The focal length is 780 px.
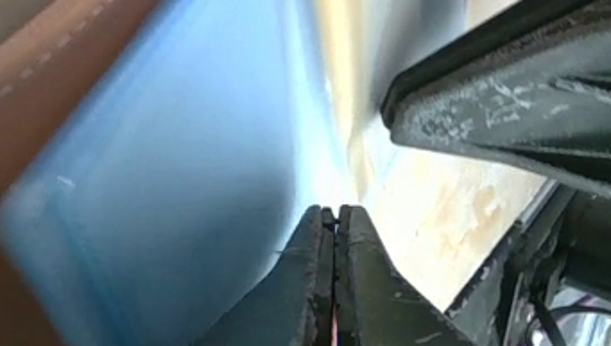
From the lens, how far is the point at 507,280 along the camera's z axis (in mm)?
386

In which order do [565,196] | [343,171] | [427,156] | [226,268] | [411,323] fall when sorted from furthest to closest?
[565,196] > [427,156] > [343,171] > [226,268] > [411,323]

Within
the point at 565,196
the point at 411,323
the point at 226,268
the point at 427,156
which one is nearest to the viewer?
the point at 411,323

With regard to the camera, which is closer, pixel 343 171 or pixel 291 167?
pixel 291 167

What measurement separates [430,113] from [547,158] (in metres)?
0.03

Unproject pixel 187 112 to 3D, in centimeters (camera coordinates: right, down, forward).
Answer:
(-1.7, -0.9, 11.1)

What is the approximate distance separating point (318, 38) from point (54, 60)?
58 millimetres

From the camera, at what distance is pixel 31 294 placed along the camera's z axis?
0.10 metres

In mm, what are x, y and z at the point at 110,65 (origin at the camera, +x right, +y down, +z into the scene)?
(-26, -14, 103)

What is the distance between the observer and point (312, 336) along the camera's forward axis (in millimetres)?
89

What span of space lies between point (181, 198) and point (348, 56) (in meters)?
0.06

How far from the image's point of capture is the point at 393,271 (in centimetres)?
11.0

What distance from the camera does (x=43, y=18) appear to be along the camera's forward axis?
9.5 cm

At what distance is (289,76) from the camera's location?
5.32 inches

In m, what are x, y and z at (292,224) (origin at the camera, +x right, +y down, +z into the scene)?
(-0.002, 0.010, 0.152)

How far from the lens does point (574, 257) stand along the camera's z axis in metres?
0.44

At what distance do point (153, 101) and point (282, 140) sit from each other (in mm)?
38

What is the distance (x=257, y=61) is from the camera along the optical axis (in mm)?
124

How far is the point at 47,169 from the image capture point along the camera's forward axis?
0.304ft

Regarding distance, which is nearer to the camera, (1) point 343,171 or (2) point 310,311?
(2) point 310,311

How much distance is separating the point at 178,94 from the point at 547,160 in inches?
3.90

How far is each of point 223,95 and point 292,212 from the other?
3.9 cm

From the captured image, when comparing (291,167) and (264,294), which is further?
(291,167)
